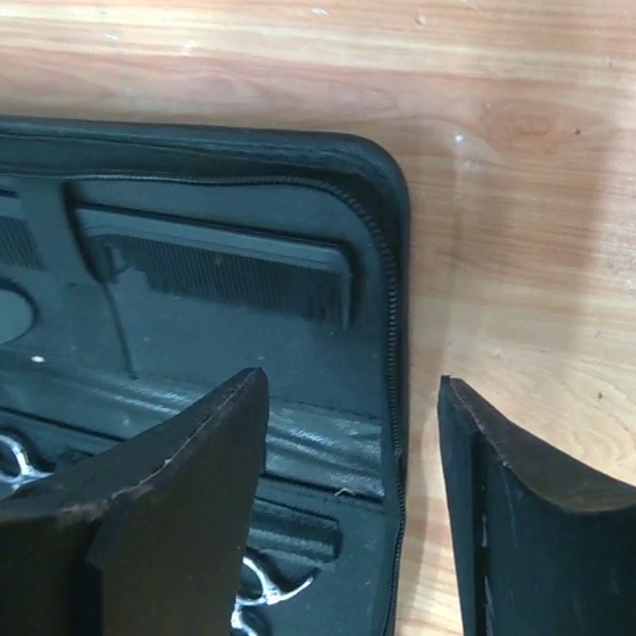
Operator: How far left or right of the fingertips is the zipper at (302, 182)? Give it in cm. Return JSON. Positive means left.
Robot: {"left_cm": 1.3}
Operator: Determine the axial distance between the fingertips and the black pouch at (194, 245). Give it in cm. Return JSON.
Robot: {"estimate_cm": 4.1}
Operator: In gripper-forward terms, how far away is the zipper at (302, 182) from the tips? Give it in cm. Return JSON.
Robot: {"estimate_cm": 4.0}
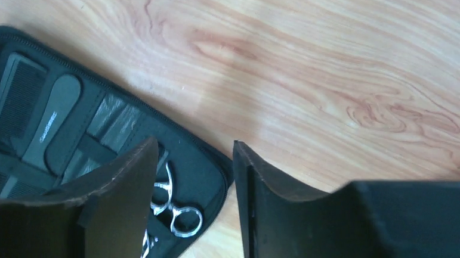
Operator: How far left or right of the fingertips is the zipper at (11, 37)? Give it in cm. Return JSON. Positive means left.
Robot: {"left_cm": 13.3}
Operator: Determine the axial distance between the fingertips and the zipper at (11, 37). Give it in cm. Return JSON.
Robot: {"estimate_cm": 7.6}
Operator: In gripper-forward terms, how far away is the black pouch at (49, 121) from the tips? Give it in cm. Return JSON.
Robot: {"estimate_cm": 4.3}
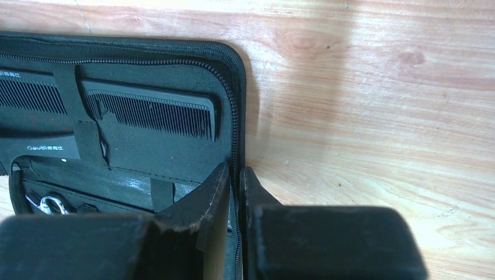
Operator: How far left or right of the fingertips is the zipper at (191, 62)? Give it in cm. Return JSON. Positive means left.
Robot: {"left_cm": 2.1}
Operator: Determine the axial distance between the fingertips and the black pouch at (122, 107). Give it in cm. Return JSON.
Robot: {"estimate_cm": 2.8}
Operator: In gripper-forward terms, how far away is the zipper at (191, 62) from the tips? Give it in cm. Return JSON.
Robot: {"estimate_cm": 2.8}
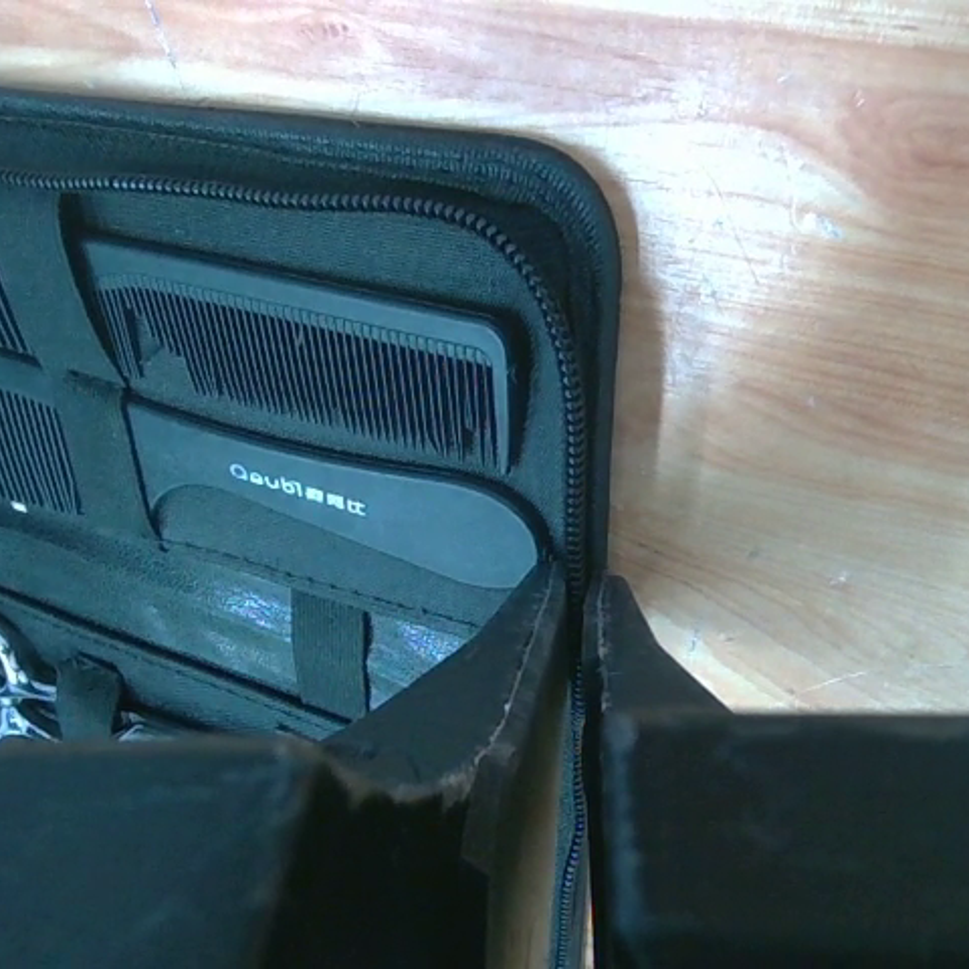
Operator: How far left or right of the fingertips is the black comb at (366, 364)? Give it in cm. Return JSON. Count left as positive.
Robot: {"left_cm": 3.4}
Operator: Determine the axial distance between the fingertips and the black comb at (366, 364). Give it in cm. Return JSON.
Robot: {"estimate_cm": 2.2}
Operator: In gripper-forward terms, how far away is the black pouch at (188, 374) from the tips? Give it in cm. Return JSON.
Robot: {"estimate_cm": 3.3}
